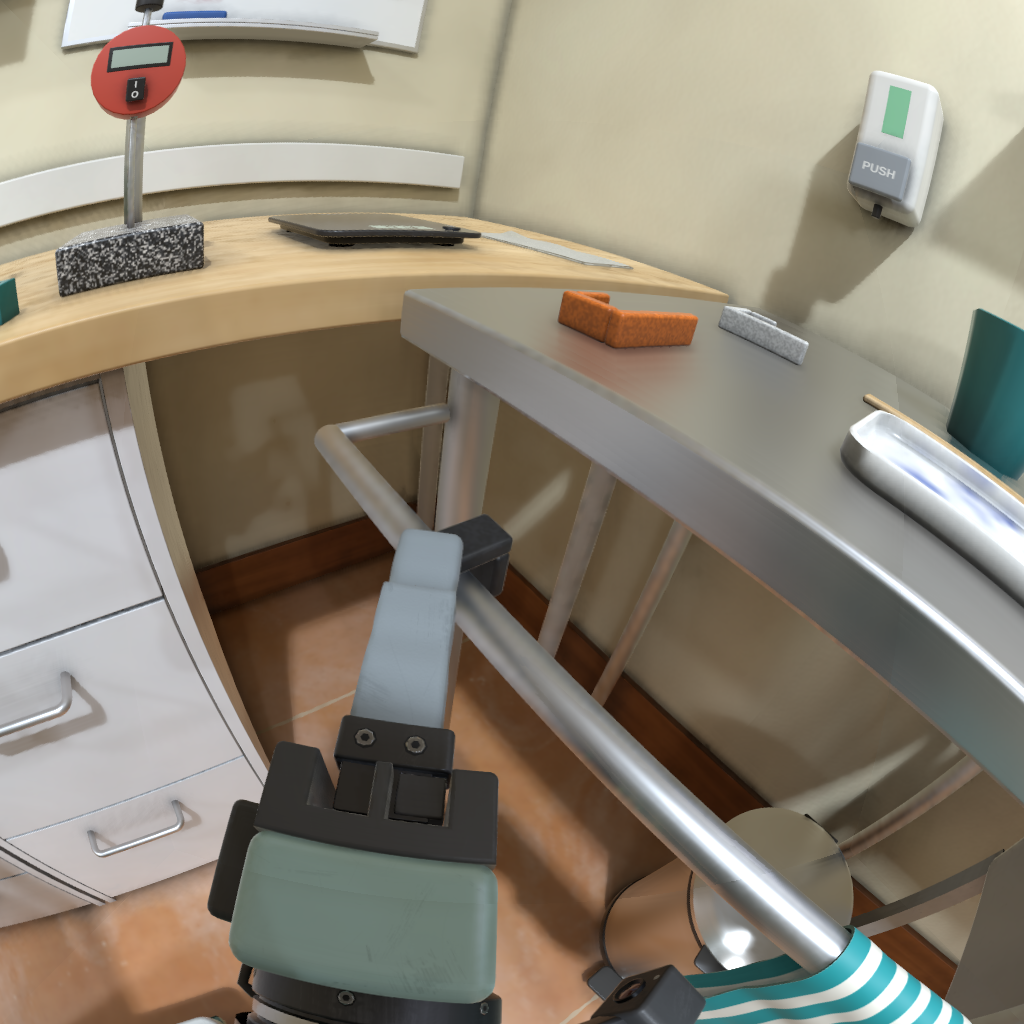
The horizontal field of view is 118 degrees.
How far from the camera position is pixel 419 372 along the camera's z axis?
108.8 cm

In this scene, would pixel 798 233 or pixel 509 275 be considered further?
pixel 798 233

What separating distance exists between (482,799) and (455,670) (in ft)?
1.25

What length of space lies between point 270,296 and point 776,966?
39.9 cm

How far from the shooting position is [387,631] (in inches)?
4.84

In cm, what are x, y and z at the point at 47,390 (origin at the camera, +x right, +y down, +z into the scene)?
(-28.0, -7.3, 20.2)

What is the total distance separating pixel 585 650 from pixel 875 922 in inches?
30.48

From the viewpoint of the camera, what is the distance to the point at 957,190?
0.30m

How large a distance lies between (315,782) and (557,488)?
2.960 ft

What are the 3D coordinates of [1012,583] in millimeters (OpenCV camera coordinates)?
(170, 24, 107)

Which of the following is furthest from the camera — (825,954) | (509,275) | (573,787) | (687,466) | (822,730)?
(573,787)

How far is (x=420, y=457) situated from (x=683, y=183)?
2.885 ft

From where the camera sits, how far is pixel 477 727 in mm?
956

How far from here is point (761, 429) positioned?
0.564ft

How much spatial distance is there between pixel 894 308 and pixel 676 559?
45.5cm

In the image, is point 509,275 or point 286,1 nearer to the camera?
point 509,275

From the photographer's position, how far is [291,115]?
0.59 metres

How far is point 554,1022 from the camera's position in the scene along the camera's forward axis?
0.49 meters

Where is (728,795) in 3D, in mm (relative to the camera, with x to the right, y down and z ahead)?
(415, 544, 789)

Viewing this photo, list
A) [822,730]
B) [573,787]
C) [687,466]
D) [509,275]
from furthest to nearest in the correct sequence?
1. [573,787]
2. [822,730]
3. [509,275]
4. [687,466]

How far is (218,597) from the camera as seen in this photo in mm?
1027

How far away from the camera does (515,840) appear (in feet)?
2.52

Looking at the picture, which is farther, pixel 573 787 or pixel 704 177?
pixel 573 787
